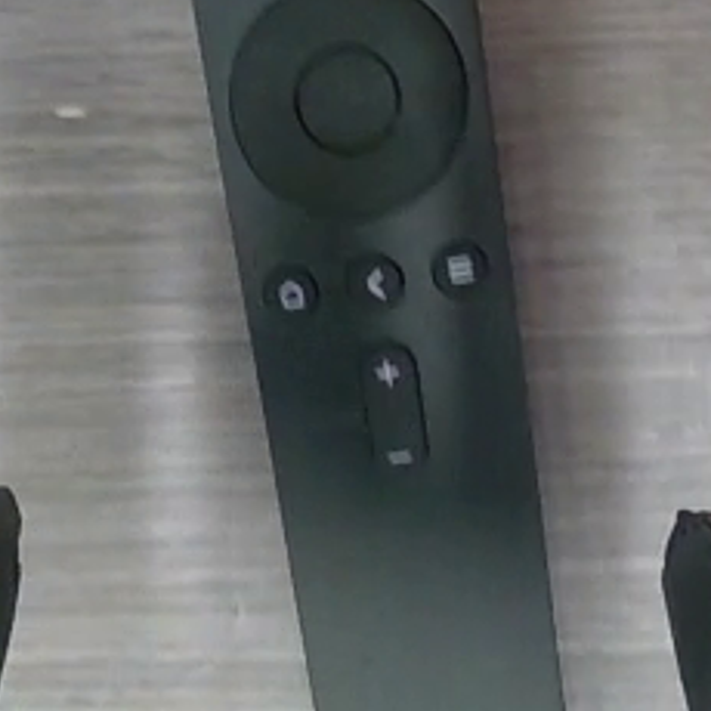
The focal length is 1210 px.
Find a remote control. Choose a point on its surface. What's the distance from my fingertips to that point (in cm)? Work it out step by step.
Where the fingertips would meet: at (337, 529), depth: about 14.9 cm
Remote control: at (372, 323), depth: about 17.0 cm
Forward = object depth - fingertip depth = 17.0 - 14.9 = 2.1 cm
Right of the fingertips: about 0.5 cm
Down from the fingertips: about -2.6 cm
Distance = sqrt(forward^2 + right^2 + down^2) = sqrt(2.1^2 + 0.5^2 + (-2.6)^2) = 3.4 cm
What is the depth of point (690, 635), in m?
0.139
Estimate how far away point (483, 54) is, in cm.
16.3
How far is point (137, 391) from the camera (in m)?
0.187
